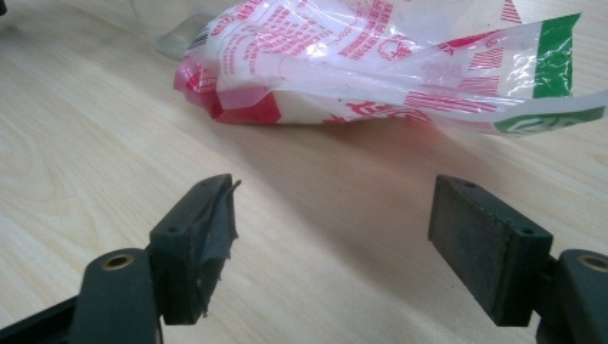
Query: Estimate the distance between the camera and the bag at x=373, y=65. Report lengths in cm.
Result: 14.1 centimetres
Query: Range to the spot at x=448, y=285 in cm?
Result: 13.3 centimetres
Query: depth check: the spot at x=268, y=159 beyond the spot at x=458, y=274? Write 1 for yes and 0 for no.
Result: 1
